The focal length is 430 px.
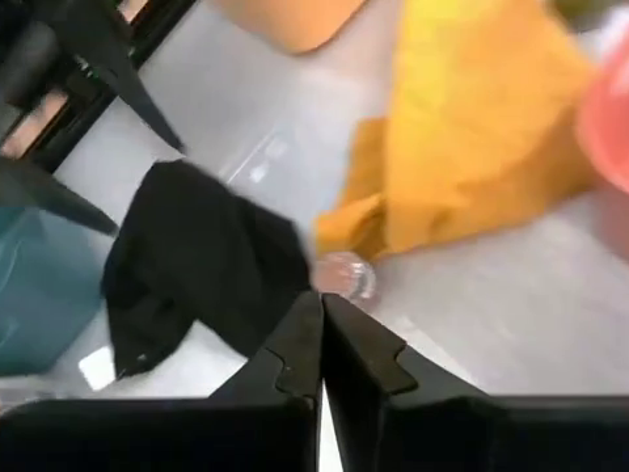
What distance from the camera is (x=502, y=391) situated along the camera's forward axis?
28.5cm

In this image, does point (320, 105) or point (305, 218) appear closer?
point (305, 218)

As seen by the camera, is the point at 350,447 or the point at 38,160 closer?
the point at 350,447

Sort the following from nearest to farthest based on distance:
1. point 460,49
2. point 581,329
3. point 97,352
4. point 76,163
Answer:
point 581,329, point 460,49, point 97,352, point 76,163

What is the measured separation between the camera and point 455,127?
1.030 feet

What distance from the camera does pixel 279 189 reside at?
1.364 feet

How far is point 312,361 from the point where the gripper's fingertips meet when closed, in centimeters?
4.1

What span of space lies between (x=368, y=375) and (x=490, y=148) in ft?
0.88

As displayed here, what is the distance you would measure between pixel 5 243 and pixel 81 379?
27.4cm

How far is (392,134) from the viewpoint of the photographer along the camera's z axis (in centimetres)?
32.7

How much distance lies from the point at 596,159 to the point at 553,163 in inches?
3.88

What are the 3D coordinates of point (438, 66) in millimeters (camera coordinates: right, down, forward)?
(97, -133, 342)

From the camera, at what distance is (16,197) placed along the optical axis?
7.10 inches

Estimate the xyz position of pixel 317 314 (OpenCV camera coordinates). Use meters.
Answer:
(0.000, 0.016, 0.090)

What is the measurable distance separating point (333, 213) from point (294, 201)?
0.08 metres

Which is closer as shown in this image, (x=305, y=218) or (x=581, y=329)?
(x=581, y=329)

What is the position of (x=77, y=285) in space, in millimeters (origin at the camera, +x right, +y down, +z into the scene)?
(-248, 52, 427)

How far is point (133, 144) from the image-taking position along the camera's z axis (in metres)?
0.54

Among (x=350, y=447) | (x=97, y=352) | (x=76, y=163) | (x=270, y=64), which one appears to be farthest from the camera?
(x=76, y=163)

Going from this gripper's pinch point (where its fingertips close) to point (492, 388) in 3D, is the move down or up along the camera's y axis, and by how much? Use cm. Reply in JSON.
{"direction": "down", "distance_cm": 8.2}

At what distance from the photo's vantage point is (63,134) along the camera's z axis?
1.928ft

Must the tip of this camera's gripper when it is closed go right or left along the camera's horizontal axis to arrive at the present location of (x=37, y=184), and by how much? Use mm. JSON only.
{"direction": "left", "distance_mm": 129}

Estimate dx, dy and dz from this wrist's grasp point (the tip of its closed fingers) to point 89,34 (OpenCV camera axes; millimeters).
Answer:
(-103, -109, 72)

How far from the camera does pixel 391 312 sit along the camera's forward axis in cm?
33.1

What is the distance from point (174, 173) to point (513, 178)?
0.982 ft

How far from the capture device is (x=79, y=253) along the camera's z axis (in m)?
0.47

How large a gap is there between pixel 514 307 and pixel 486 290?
0.02 metres
